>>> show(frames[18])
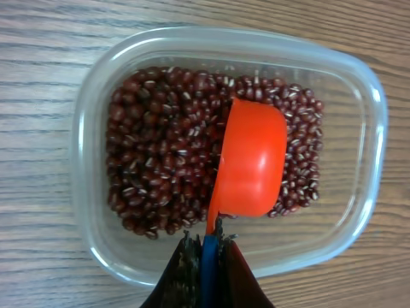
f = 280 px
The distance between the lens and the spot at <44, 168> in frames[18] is 17.2 cm.
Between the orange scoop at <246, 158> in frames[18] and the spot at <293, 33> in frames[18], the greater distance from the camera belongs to the spot at <293, 33> in frames[18].
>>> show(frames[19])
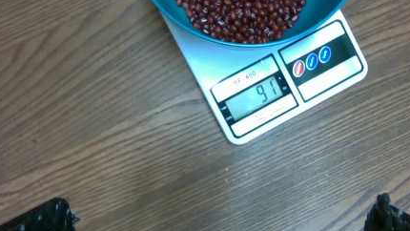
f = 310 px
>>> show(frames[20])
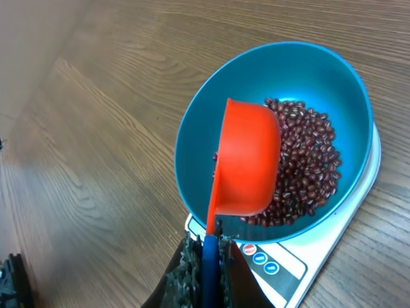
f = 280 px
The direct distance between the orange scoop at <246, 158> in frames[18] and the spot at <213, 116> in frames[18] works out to 3.8 cm.
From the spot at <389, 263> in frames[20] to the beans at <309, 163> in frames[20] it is 10.6 cm.
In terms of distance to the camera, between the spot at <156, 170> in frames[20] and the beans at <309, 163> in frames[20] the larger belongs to the spot at <156, 170> in frames[20].
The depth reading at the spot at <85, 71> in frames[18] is 16.9 cm.
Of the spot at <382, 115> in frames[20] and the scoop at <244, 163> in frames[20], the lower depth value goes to the scoop at <244, 163> in frames[20].
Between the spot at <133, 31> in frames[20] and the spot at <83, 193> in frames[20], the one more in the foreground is the spot at <83, 193> in frames[20].
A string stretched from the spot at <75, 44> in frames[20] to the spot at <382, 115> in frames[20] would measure 78.4 cm.
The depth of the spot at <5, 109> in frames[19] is 31.9 cm.
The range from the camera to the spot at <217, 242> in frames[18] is 8.8 cm.
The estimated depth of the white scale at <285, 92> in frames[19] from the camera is 28.7 cm.
